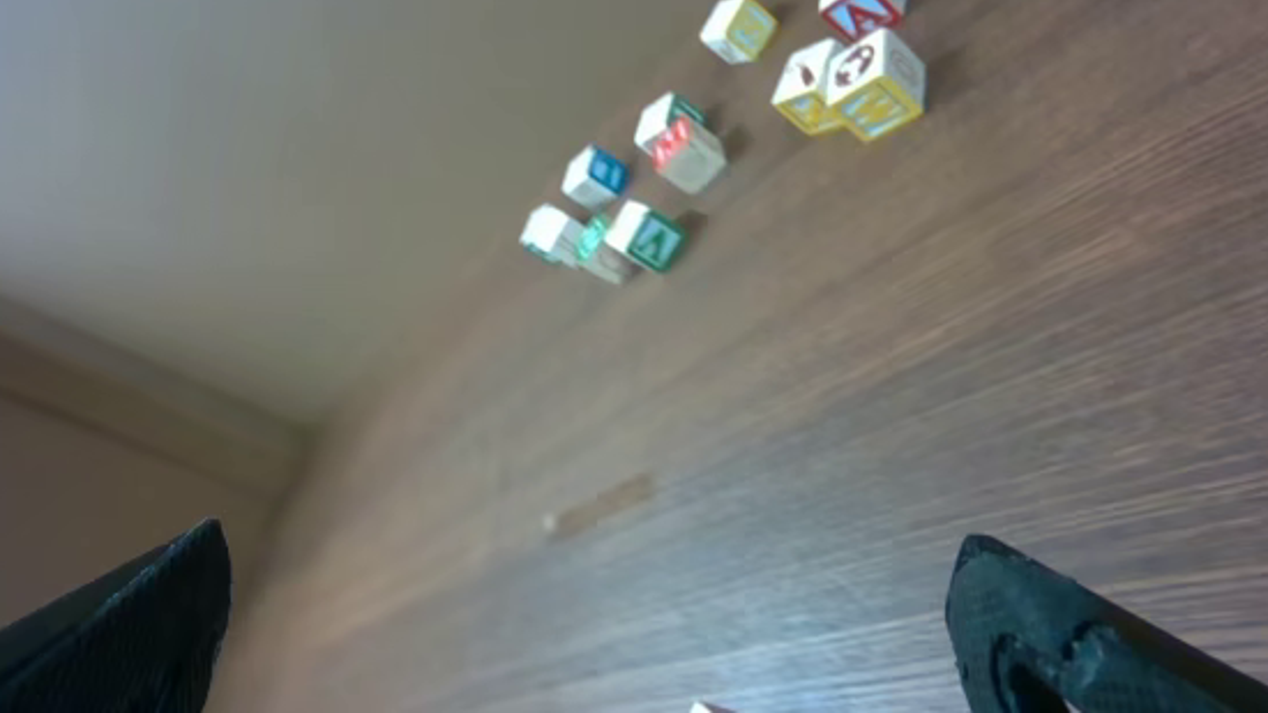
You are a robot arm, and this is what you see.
[INFO] width of the football-marked cube at pixel (877, 74) in scene: 43 millimetres
[INFO] the ball-marked cube at pixel (798, 100) depth from viewpoint: 354 millimetres
[INFO] the baseball-marked cube at pixel (738, 31) / the ball-marked cube at pixel (798, 100) distance: 134 millimetres
[INFO] the football-marked cube at pixel (877, 74) depth estimate: 308 millimetres
